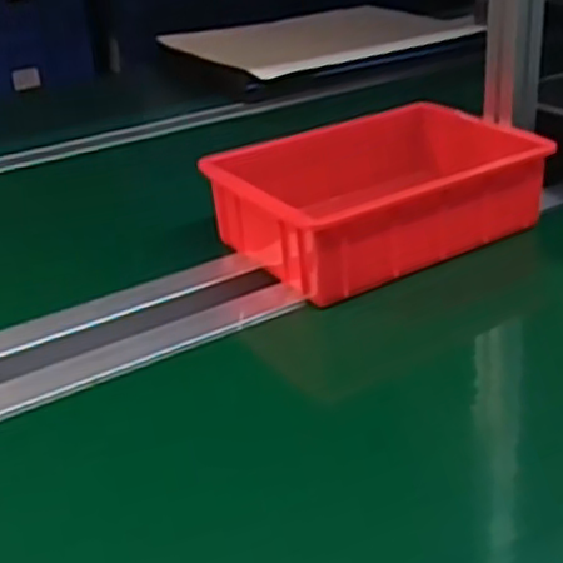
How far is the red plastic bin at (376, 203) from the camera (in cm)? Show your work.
Edge pixels: (220, 239), (555, 151)
Physical size ≈ 34.8 cm
Size in the image = √((555 − 220)² + (239 − 151)²) = 346 px
Focal length ≈ 860 px
Distance from the camera = focal length × physical size / size in the image = 860 × 34.8 / 346 = 86.5 cm
